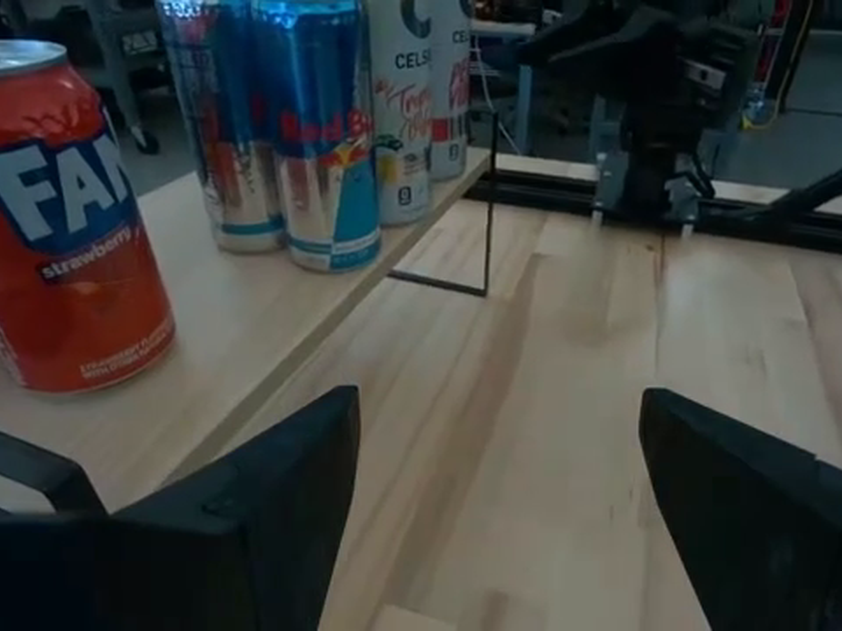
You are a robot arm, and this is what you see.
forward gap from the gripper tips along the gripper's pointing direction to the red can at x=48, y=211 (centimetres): 9
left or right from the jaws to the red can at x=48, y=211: left
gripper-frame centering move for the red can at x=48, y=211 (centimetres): left: 14; up: 3
